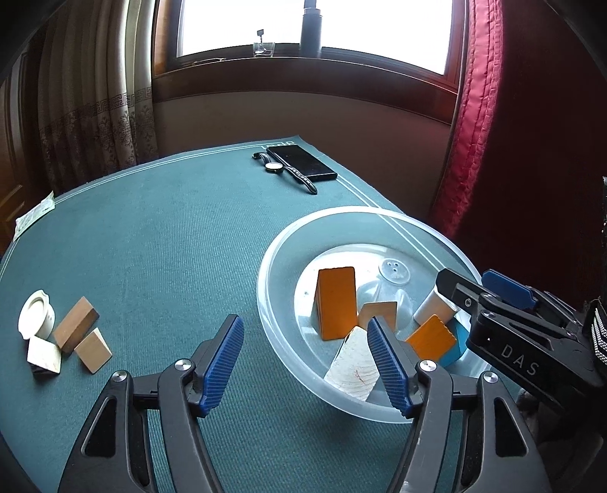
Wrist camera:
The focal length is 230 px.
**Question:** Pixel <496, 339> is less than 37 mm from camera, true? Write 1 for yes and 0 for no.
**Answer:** 0

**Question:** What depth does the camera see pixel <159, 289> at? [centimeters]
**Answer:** I'd say 19.4 cm.

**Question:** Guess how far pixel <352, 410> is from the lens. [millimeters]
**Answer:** It's about 111 mm away.

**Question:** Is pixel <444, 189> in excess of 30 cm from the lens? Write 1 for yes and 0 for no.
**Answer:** 1

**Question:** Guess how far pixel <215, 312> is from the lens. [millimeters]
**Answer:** Pixel <215, 312> sits about 186 mm away.

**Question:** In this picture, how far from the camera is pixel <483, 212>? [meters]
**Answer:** Estimated at 0.417 m.

